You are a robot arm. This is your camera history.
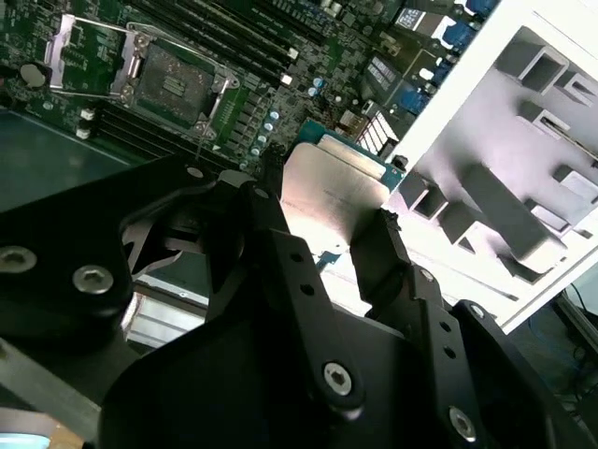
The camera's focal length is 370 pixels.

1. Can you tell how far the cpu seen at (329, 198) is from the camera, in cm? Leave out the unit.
14.5
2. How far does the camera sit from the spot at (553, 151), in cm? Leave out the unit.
38.1
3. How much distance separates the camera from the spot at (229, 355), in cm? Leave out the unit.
6.5
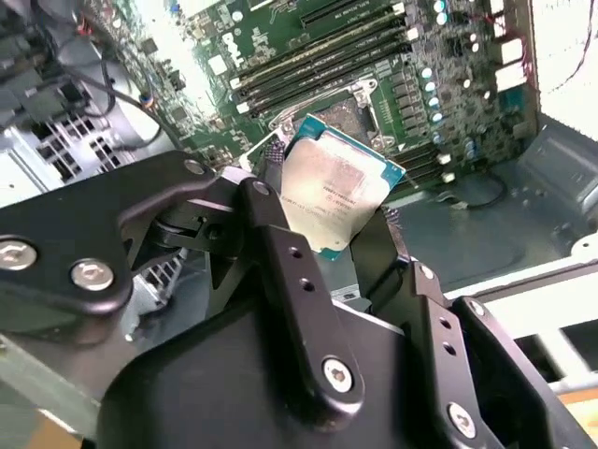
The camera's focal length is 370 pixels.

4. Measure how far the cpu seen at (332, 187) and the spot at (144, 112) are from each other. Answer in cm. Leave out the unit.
28.0
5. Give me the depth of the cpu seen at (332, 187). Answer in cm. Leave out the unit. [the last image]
14.0
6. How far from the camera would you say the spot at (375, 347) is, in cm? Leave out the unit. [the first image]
8.2
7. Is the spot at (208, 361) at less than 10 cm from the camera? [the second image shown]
Yes
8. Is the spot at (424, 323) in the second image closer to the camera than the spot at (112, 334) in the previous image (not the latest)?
No
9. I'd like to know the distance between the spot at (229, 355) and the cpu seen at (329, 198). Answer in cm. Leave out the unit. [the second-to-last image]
9.0
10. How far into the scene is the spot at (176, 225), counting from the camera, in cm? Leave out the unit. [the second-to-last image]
10.2
